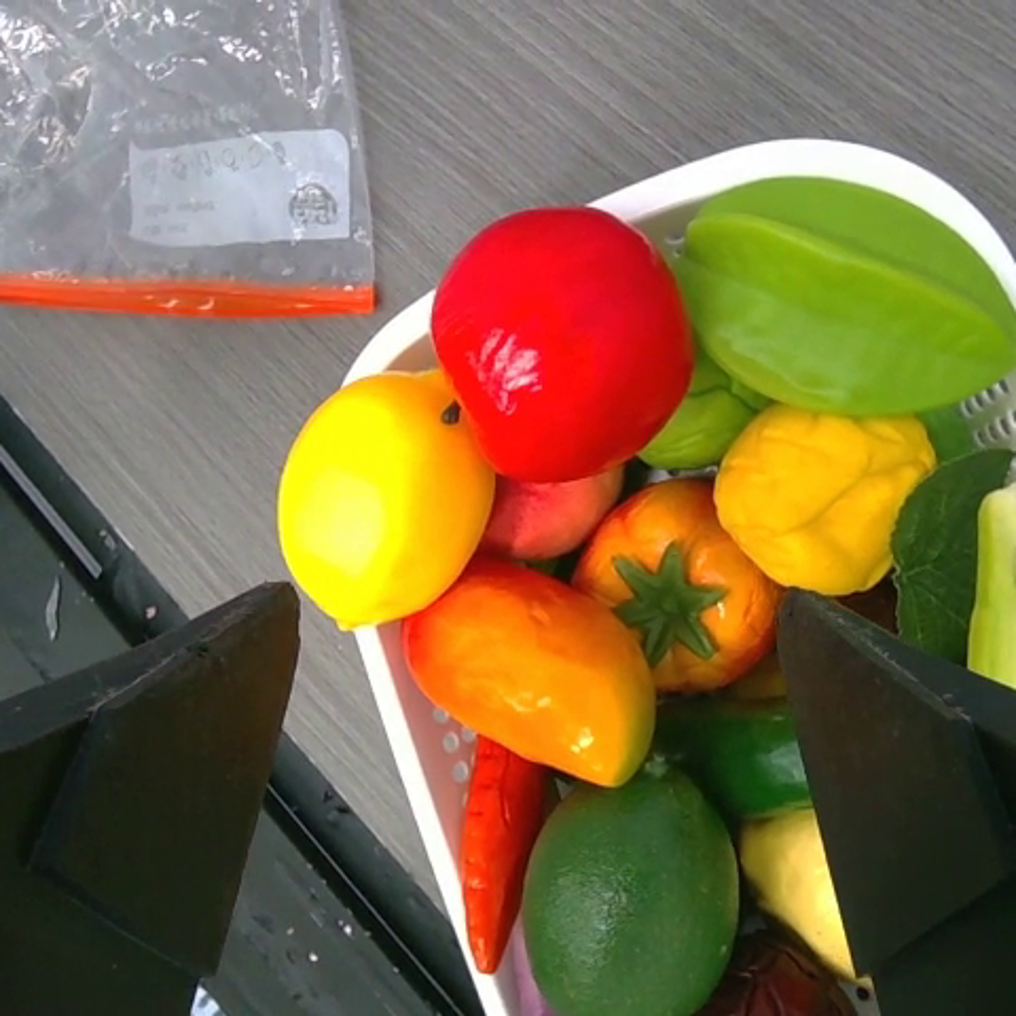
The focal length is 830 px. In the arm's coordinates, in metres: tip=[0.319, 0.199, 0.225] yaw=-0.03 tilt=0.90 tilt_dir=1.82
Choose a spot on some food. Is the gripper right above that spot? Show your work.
Food: at (561, 341)
Where the gripper would land: (675, 553)
Error right in the image ≈ -0.017 m
Error up in the image ≈ 0.060 m
Image right, in the arm's axes = (cos(yaw), sin(yaw)) = (cos(-0.03), sin(-0.03)) = (1.000, -0.030)
Image up, in the arm's axes = (-sin(yaw), cos(yaw)) = (0.030, 1.000)
Move = error right · image right + error up · image up = -0.017 · (1.000, -0.030) + 0.060 · (0.030, 1.000) = (-0.015, 0.061) m
Target = tip + move = (0.319, 0.199) + (-0.015, 0.061) = (0.304, 0.260) m
Length of the move = √((-0.015)² + 0.061²) = 0.063 m
Lined up (within 0.02 m)? 0.063 ≥ 0.02, so no
